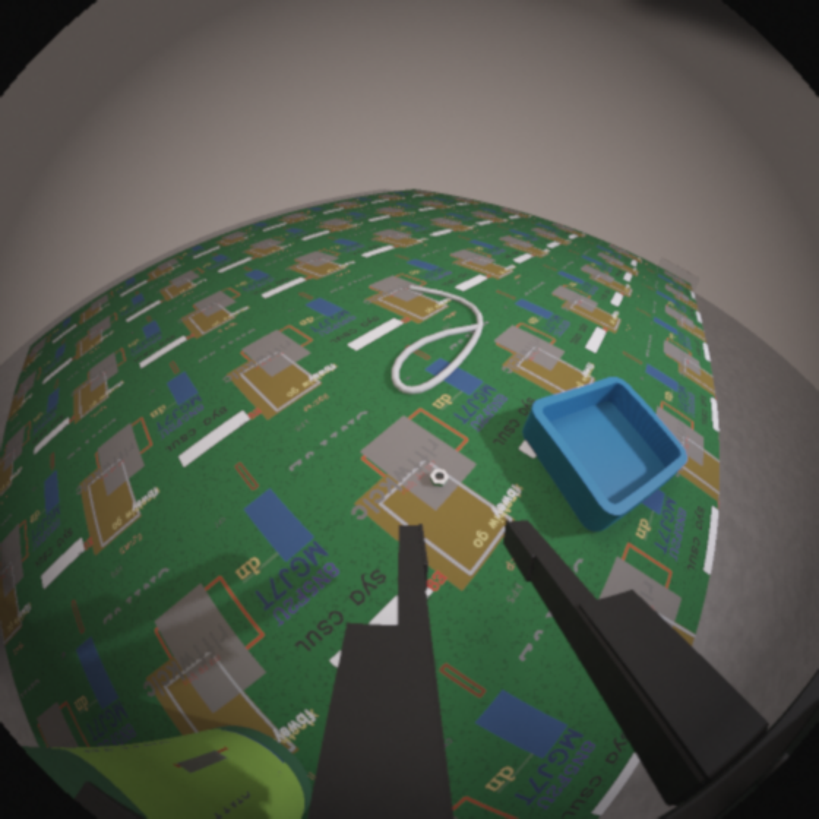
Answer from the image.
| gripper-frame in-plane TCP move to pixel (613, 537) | right: 4.4 in, down: 1.6 in |
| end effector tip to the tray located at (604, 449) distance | 6.4 in |
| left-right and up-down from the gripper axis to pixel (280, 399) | left: 4.8 in, up: 1.7 in |
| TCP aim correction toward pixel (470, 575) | right: 0.5 in, down: 1.8 in |
